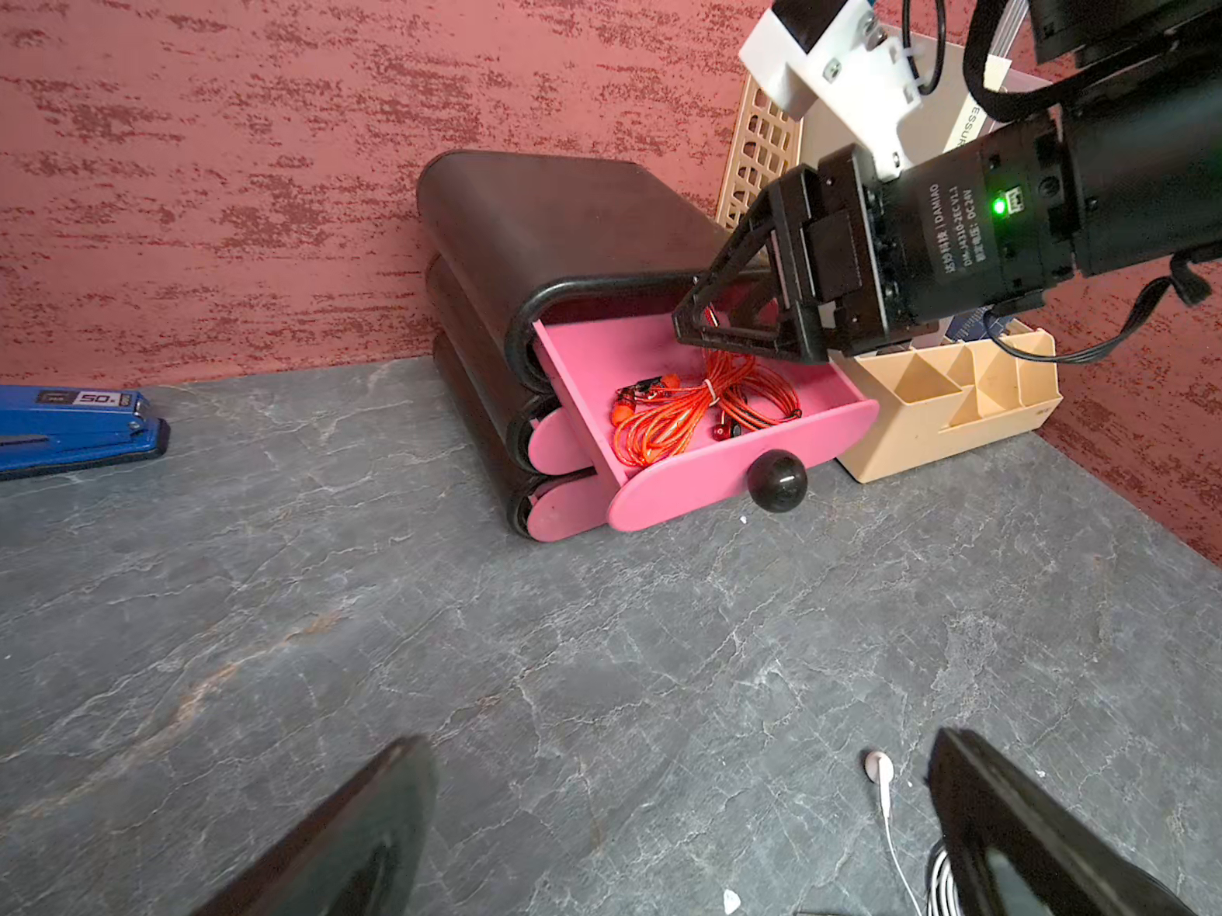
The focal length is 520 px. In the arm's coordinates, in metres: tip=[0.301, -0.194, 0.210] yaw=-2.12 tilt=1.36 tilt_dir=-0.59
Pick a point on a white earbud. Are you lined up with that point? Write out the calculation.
White earbud: pixel (879, 768)
Going straight down, the gripper lands: below the image
Error right in the image ≈ 0.155 m
Error up in the image ≈ 0.086 m
Image right, in the arm's axes = (cos(yaw), sin(yaw)) = (cos(-2.12), sin(-2.12)) = (-0.522, -0.853)
Image up, in the arm's axes = (-sin(yaw), cos(yaw)) = (0.853, -0.522)
Move = error right × image right + error up × image up = 0.155 × (-0.522, -0.853) + 0.086 × (0.853, -0.522) = (-0.008, -0.177) m
New position = tip + move = (0.301, -0.194) + (-0.008, -0.177) = (0.293, -0.371) m
Length of the move = √((-0.008)² + (-0.177)²) = 0.177 m
Lined up (within 0.02 m)? 0.177 ≥ 0.02, so no
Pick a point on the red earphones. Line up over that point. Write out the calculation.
Red earphones: pixel (671, 421)
Going straight down, the gripper lands: below the image
Error right in the image ≈ 0.006 m
Error up in the image ≈ 0.186 m
Image right, in the arm's axes = (cos(yaw), sin(yaw)) = (cos(-2.12), sin(-2.12)) = (-0.522, -0.853)
Image up, in the arm's axes = (-sin(yaw), cos(yaw)) = (0.853, -0.522)
Move = error right × image right + error up × image up = 0.006 × (-0.522, -0.853) + 0.186 × (0.853, -0.522) = (0.156, -0.102) m
New position = tip + move = (0.301, -0.194) + (0.156, -0.102) = (0.457, -0.296) m
Length of the move = √(0.156² + (-0.102)²) = 0.186 m
Lined up before moving (within 0.02 m)? 0.186 ≥ 0.02, so no
